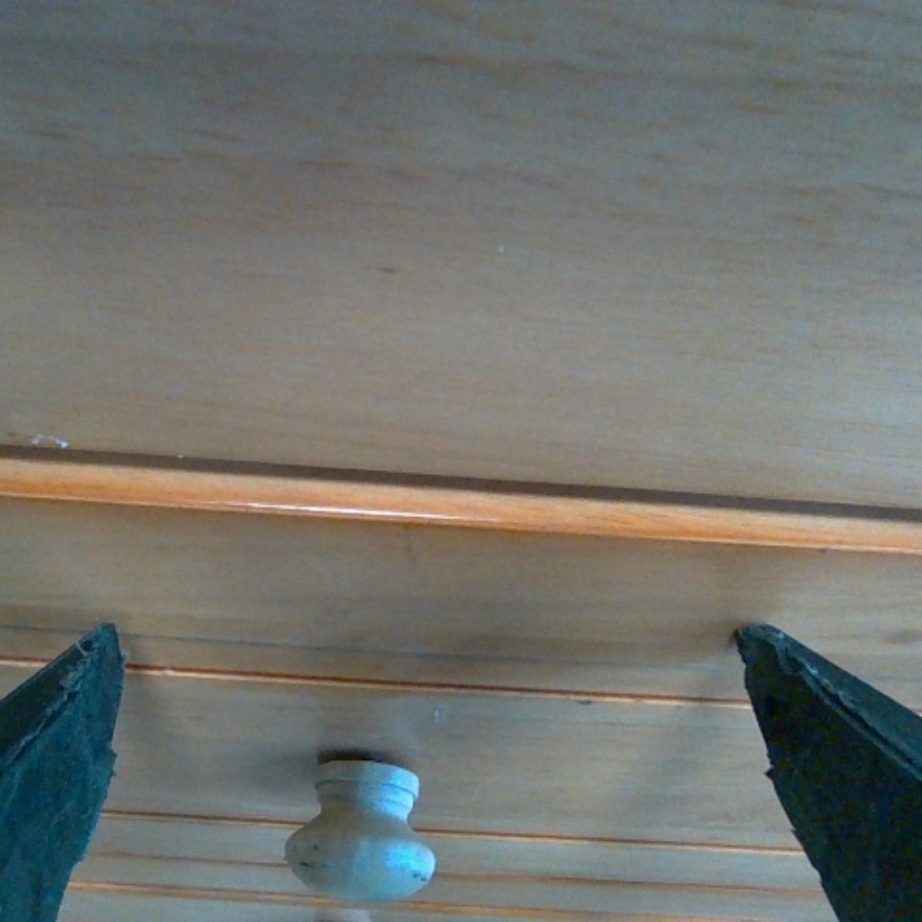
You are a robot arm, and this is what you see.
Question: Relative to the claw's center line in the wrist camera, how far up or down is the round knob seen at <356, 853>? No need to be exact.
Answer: 2 inches down.

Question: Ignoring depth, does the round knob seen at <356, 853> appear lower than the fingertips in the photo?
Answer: Yes.

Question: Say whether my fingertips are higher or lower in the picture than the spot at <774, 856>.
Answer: Higher.

